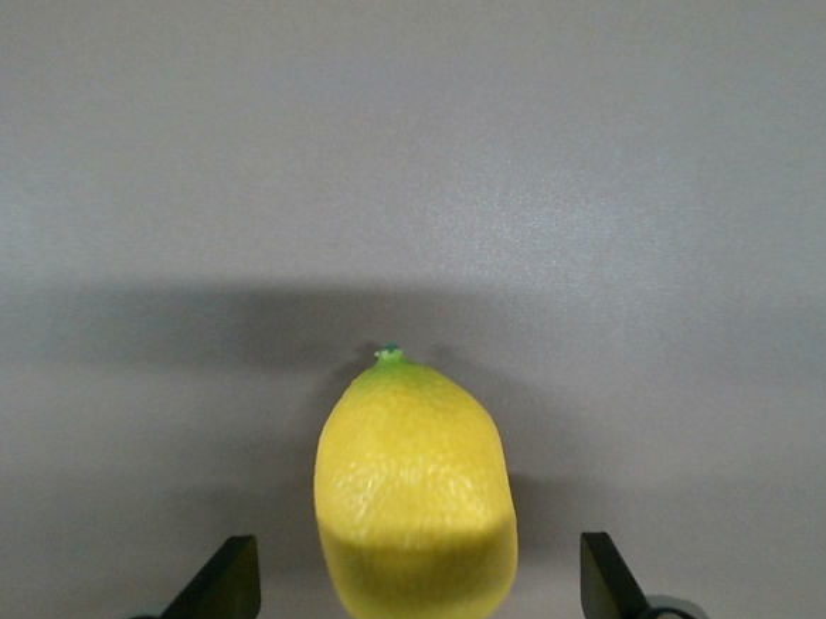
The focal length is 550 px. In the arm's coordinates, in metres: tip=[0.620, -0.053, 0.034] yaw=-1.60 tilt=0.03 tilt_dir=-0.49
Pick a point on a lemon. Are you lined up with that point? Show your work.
Lemon: pixel (414, 502)
Going straight down, the gripper lands at: (420, 541)
Gap right in the picture: about -0.001 m
Gap up in the picture: about 0.018 m
Picture right, in the arm's axes = (cos(yaw), sin(yaw)) = (cos(-1.60), sin(-1.60)) = (-0.029, -1.000)
Picture up, in the arm's axes = (-sin(yaw), cos(yaw)) = (1.000, -0.029)
Move = gap right * picture right + gap up * picture up = -0.001 * (-0.029, -1.000) + 0.018 * (1.000, -0.029) = (0.018, 0.000) m
Goal = tip + move = (0.620, -0.053) + (0.018, 0.000) = (0.638, -0.053) m
Length of the move = sqrt(0.018^2 + 0.000^2) = 0.018 m
Lined up (within 0.02 m)? 0.018 < 0.02, so yes
